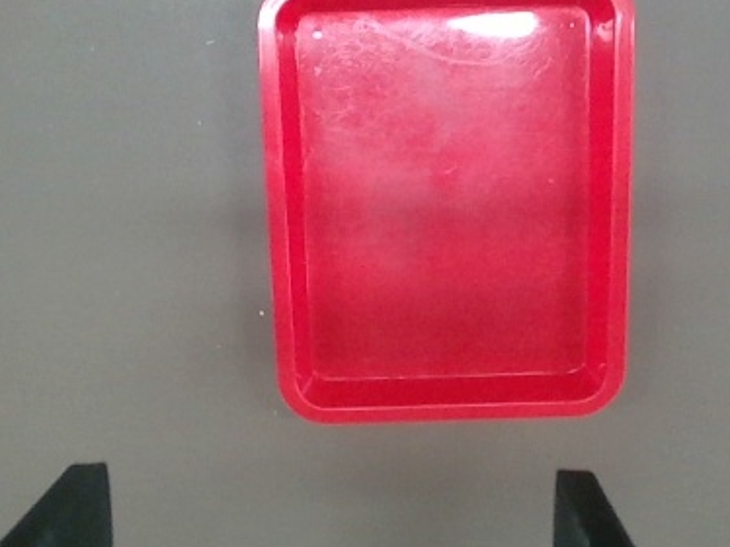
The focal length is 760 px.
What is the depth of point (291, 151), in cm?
55.9
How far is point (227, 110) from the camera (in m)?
0.569
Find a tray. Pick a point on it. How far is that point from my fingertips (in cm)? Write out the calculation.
Where the fingertips would meet: at (339, 485), depth ≈ 16.4 cm
Tray: at (447, 110), depth ≈ 56.7 cm
Forward = object depth - fingertip depth = 56.7 - 16.4 = 40.3 cm
Right of the fingertips ≈ 5.5 cm
Down from the fingertips ≈ -13.4 cm
Total distance = sqrt(forward^2 + right^2 + down^2) = sqrt(40.3^2 + 5.5^2 + (-13.4)^2) = 42.8 cm
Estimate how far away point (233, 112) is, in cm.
56.9
